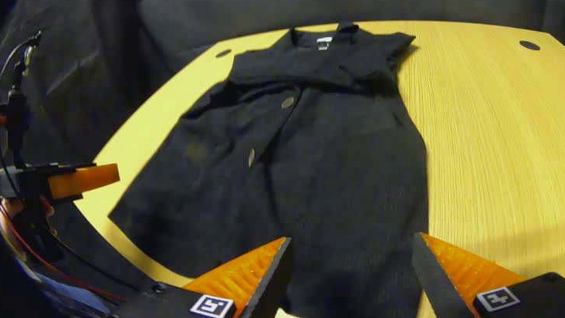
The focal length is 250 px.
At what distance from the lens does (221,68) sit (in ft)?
1.936

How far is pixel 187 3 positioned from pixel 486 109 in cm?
102.2

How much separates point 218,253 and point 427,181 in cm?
21.1

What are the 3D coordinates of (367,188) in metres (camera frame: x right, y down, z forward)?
(0.074, 0.030, 0.216)

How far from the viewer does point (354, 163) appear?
24.3 cm

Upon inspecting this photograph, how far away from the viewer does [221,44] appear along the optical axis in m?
0.808

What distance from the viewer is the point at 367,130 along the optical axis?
0.887ft

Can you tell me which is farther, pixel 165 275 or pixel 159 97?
pixel 159 97

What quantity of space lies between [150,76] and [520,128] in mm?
1308

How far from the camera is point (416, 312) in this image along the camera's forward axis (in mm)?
129

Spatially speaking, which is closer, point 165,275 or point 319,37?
point 165,275

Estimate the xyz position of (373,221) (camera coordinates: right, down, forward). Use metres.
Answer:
(0.072, 0.058, 0.192)

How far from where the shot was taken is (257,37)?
722mm

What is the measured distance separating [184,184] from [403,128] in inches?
10.73

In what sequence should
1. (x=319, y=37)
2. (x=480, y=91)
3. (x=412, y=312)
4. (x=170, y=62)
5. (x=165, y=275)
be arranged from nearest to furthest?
(x=412, y=312)
(x=165, y=275)
(x=480, y=91)
(x=319, y=37)
(x=170, y=62)

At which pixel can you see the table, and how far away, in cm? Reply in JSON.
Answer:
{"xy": [533, 146], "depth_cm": 17.0}

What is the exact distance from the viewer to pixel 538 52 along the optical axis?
0.900 ft

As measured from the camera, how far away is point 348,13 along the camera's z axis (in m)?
0.626
